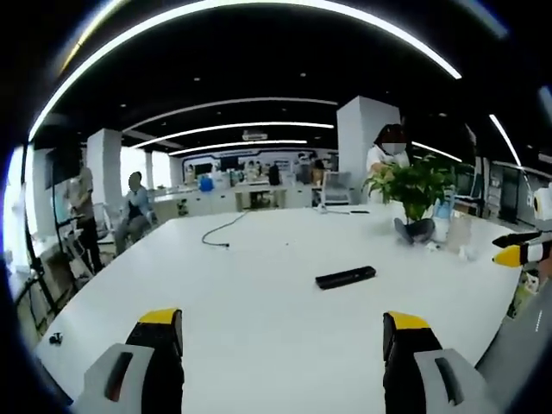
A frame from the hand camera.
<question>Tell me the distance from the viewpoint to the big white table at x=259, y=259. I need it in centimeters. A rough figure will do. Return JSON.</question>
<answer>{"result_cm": 51}</answer>
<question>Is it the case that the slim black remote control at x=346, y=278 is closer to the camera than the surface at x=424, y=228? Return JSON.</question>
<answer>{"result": true}</answer>
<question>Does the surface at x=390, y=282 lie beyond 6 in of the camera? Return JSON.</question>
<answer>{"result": true}</answer>
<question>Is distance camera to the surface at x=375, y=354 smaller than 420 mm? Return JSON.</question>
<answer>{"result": true}</answer>
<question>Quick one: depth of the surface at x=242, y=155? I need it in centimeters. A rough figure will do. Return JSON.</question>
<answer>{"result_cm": 447}</answer>
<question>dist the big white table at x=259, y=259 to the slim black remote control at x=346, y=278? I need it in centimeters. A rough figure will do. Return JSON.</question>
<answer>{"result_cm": 25}</answer>
